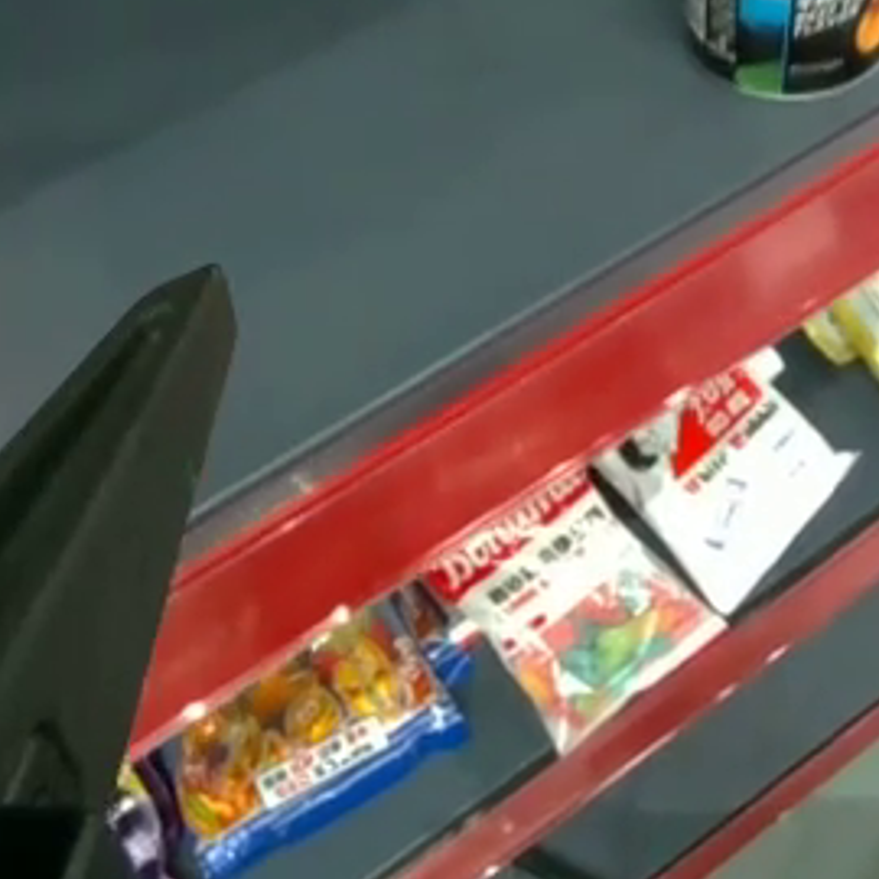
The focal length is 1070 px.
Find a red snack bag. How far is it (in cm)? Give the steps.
Position in the image: (590, 620)
Edges: (502, 658), (639, 547)
Size in the image = sqrt((639 - 502)^2 + (658 - 547)^2) = 176 px
Real size ≈ 10.7 cm
Distance from the camera = focal length * real size / size in the image = 1070 * 10.7 / 176 = 65.1 cm
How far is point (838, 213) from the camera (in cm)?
32.5
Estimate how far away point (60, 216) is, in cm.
34.1
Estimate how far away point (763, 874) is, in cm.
103.4
